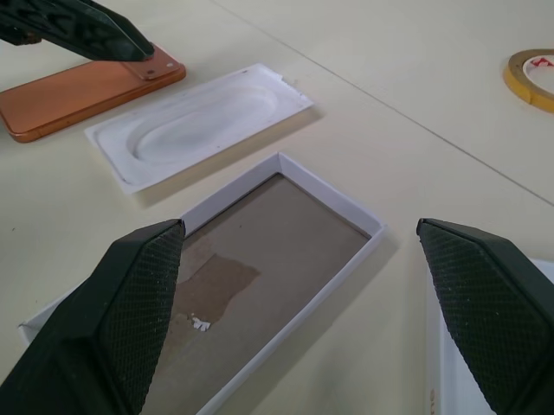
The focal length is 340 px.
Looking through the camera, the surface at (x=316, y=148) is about 272 millimetres away.
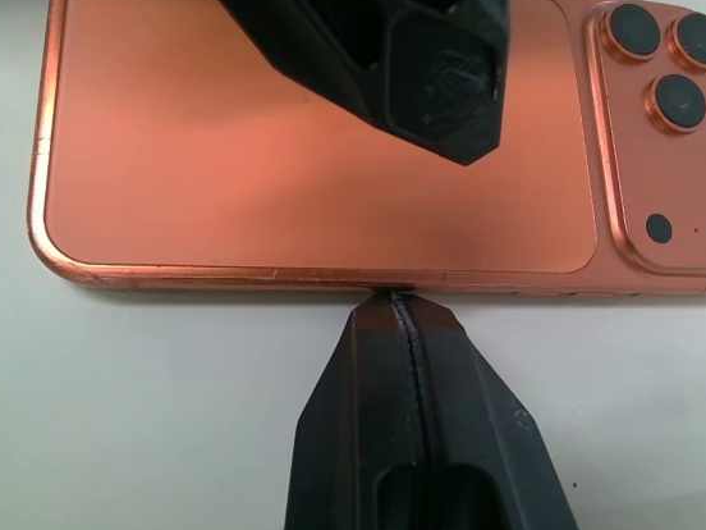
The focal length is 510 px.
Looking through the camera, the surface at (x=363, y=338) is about 72 millimetres away.
